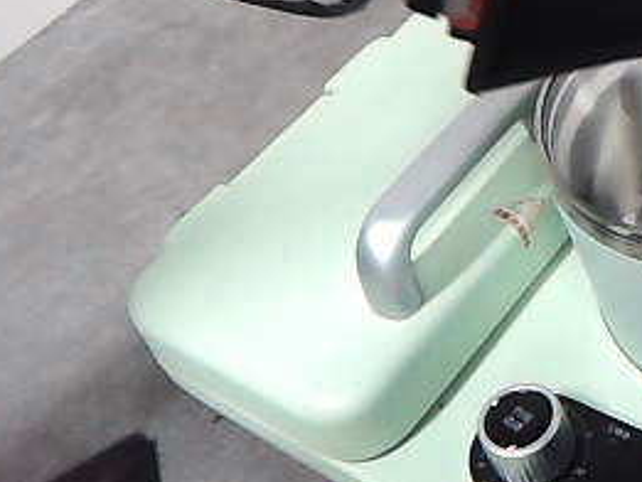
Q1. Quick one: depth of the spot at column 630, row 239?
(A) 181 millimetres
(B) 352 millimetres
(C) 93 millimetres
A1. (B)

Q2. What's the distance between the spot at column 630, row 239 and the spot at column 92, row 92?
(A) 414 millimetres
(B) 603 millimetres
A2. (B)

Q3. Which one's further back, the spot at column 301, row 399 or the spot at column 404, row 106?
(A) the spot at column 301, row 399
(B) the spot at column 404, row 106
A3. (B)

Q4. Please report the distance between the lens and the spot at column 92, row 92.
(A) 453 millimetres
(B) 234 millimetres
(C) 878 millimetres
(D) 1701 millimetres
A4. (C)

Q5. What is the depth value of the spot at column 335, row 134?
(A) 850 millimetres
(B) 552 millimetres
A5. (B)

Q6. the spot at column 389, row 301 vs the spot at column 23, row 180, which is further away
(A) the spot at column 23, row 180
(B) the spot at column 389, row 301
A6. (A)

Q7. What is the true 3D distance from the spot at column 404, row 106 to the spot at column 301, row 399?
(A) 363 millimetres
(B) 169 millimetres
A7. (B)

